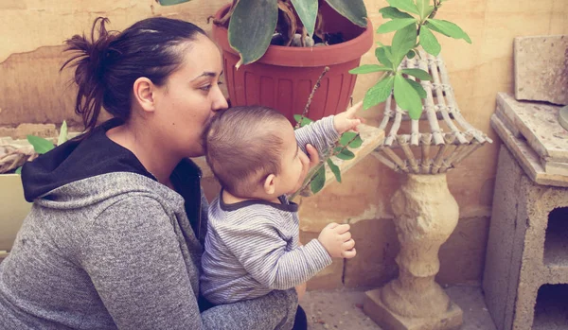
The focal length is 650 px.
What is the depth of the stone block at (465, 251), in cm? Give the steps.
Opposite edges: (467, 217), (457, 284)
Actual size ≈ 27.1 cm
Size in the image = √((467 - 457)² + (284 - 217)²) = 68 px
Distance = focal length · actual size / size in the image = 650 · 27.1 / 68 = 259.0 cm
